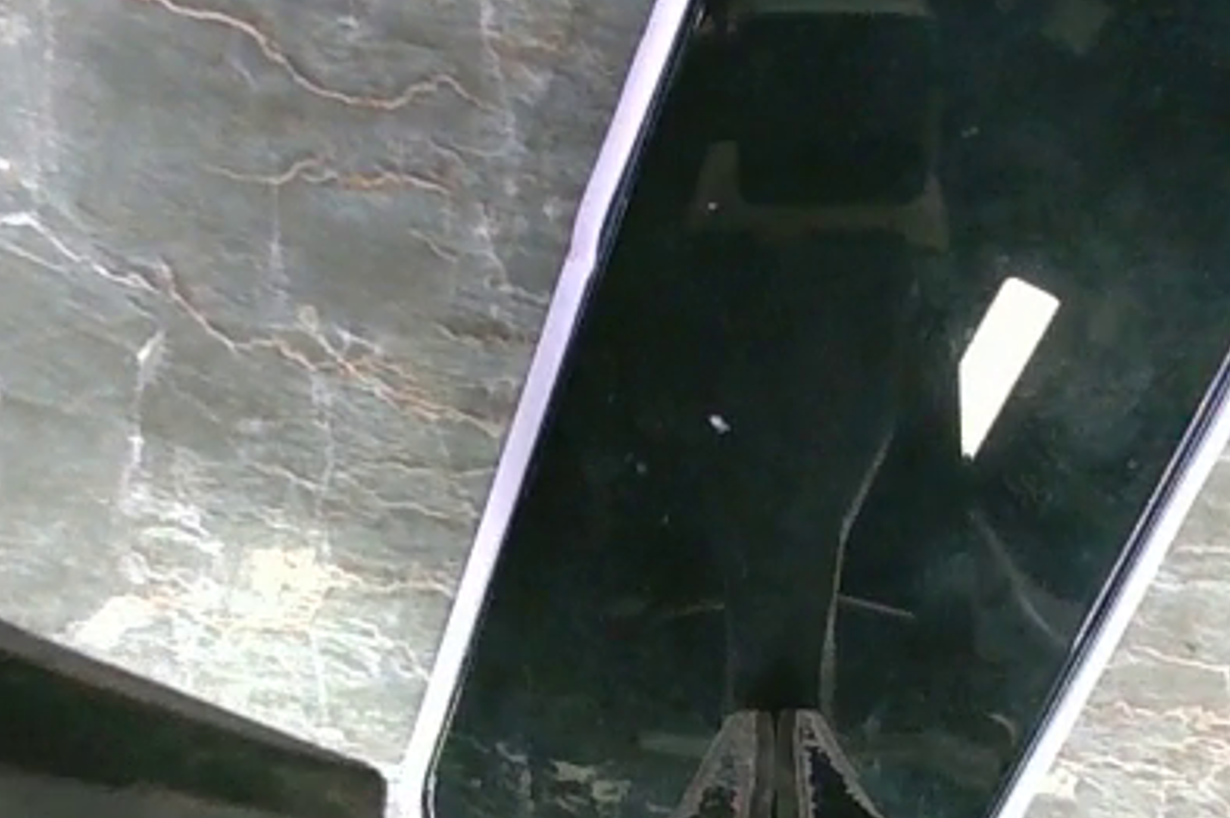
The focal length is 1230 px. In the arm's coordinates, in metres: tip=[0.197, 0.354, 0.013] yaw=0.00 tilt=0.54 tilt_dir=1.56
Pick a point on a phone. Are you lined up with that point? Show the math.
Phone: pixel (1009, 110)
Spot straight below the gripper: (776, 687)
Offset right in the image ≈ 0.026 m
Offset up in the image ≈ 0.072 m
Image right, in the arm's axes = (cos(yaw), sin(yaw)) = (cos(0.00), sin(0.00)) = (1.000, 0.000)
Image up, in the arm's axes = (-sin(yaw), cos(yaw)) = (0.000, 1.000)
Move = offset right × image right + offset up × image up = 0.026 × (1.000, 0.000) + 0.072 × (0.000, 1.000) = (0.026, 0.072) m
Target = tip + move = (0.197, 0.354) + (0.026, 0.072) = (0.223, 0.426) m
Length of the move = √(0.026² + 0.072²) = 0.077 m
Lined up (within 0.02 m)? 0.077 ≥ 0.02, so no
